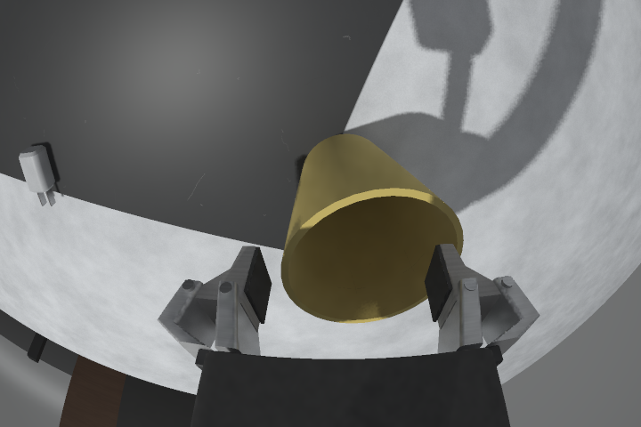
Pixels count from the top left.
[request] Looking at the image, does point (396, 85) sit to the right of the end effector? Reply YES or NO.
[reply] YES
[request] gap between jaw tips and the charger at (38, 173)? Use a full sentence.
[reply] Right now, the charger at (38, 173) is 9.0 inches from the gripper tips.
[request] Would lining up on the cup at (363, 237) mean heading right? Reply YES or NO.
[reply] YES
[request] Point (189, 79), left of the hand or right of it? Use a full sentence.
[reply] To bring the tool in line with point (189, 79), nudge it left.
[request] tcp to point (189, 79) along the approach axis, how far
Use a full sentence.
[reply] Measured along the approach axis, the fingertips are short of point (189, 79) by 3.0 inches.
